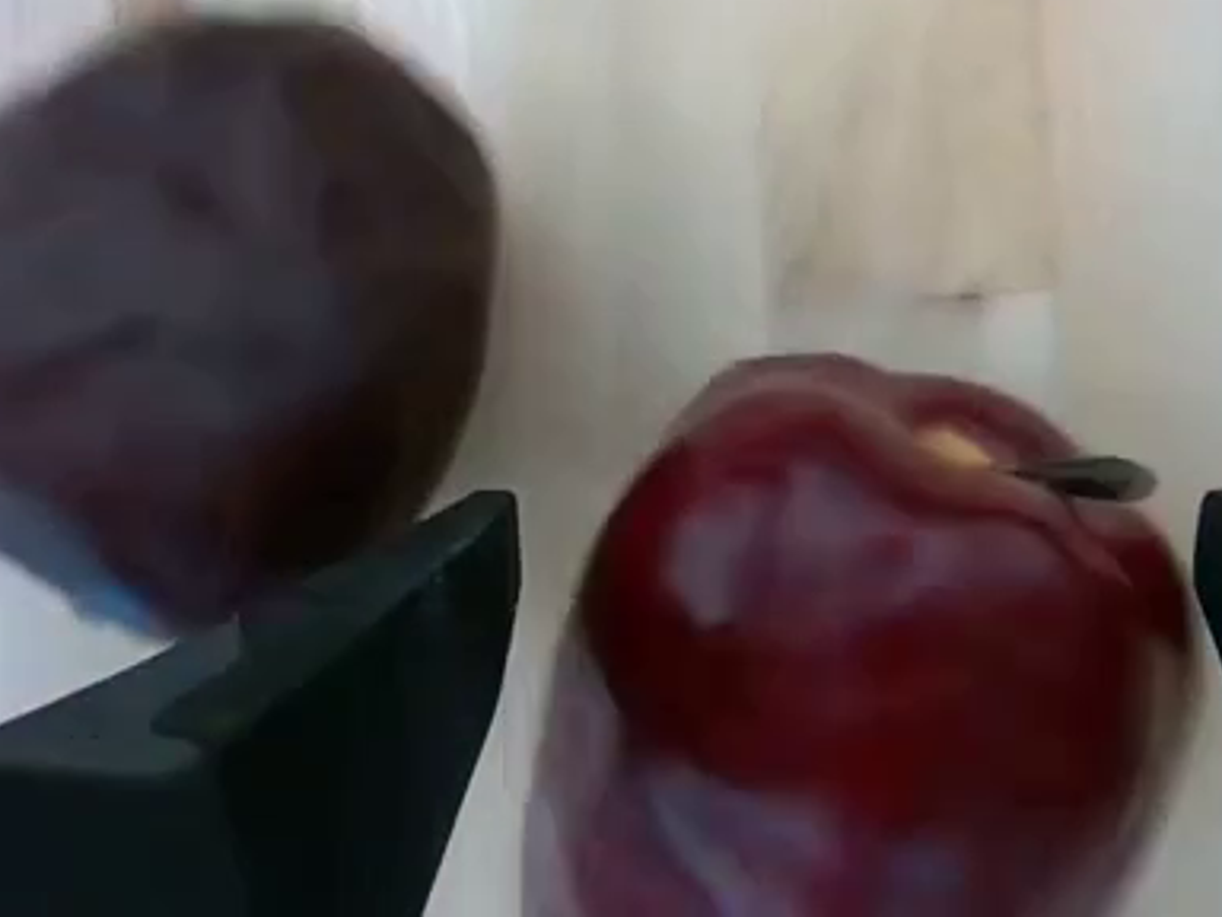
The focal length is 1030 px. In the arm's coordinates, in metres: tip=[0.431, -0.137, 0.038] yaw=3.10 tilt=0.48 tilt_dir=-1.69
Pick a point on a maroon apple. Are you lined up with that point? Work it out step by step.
Maroon apple: pixel (863, 628)
Spot straight below the gripper: (864, 535)
Offset right in the image ≈ -0.003 m
Offset up in the image ≈ -0.007 m
Image right, in the arm's axes = (cos(yaw), sin(yaw)) = (cos(3.10), sin(3.10)) = (-0.999, 0.042)
Image up, in the arm's axes = (-sin(yaw), cos(yaw)) = (-0.042, -0.999)
Move = offset right · image right + offset up · image up = -0.003 · (-0.999, 0.042) + (-0.007) · (-0.042, -0.999) = (0.003, 0.007) m
Goal = tip + move = (0.431, -0.137) + (0.003, 0.007) = (0.434, -0.130) m
Length of the move = √(0.003² + 0.007²) = 0.008 m
Lined up (within 0.02 m)? 0.008 < 0.02, so yes
